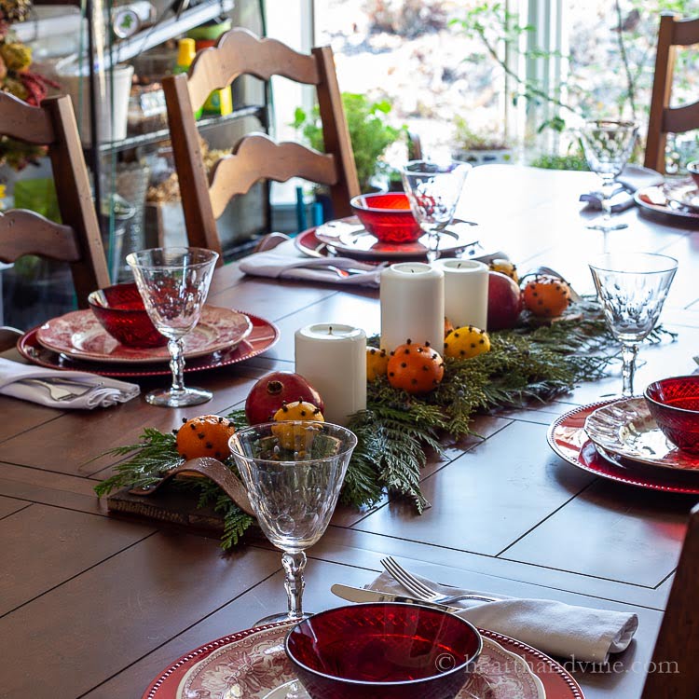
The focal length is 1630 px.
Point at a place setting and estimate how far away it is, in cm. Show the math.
Position in the image: (145, 328)
Opposite edges: (17, 343), (270, 322)
Size in the image = √((270 − 17)² + (343 − 322)²) = 254 px
Physical size ≈ 31.5 cm
Depth = focal length × physical size / size in the image = 1630 × 31.5 / 254 = 202.1 cm
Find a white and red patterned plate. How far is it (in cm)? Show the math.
Position in the image: (111, 350)
Opposite edges: (38, 341), (249, 334)
Size in the image = √((249 − 38)² + (341 − 334)²) = 211 px
Physical size ≈ 26.6 cm
Depth = focal length × physical size / size in the image = 1630 × 26.6 / 211 = 205.5 cm
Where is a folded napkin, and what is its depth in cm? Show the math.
Position in the image: (541, 623)
Opposite edges: (367, 585), (628, 641)
Size in the image = √((628 − 367)² + (641 − 585)²) = 267 px
Physical size ≈ 22.6 cm
Depth = focal length × physical size / size in the image = 1630 × 22.6 / 267 = 138.0 cm
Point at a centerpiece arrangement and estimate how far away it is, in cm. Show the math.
Position in the image: (398, 390)
Opposite edges: (100, 493), (659, 330)
Size in the image = √((659 − 100)² + (493 − 330)²) = 582 px
Physical size ≈ 65.0 cm
Depth = focal length × physical size / size in the image = 1630 × 65.0 / 582 = 182.0 cm
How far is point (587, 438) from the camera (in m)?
1.73
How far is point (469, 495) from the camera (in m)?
1.64
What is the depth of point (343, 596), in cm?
143.4
